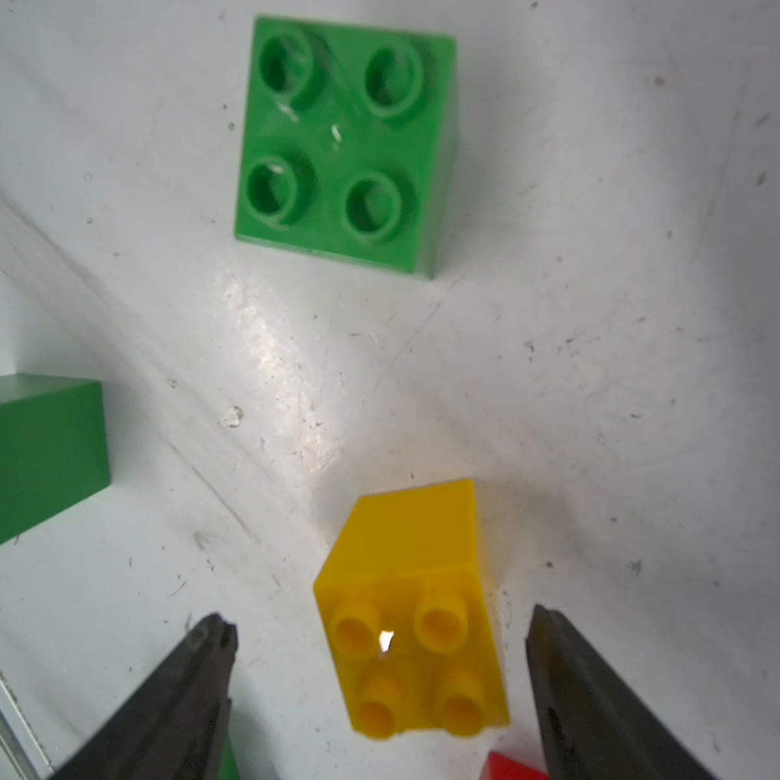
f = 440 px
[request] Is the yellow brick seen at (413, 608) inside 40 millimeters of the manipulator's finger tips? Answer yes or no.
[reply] yes
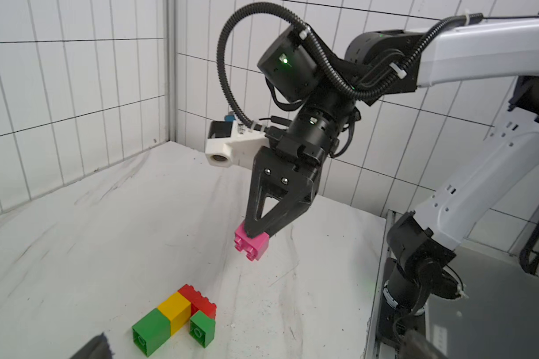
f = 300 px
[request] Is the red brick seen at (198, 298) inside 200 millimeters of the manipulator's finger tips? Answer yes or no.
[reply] no
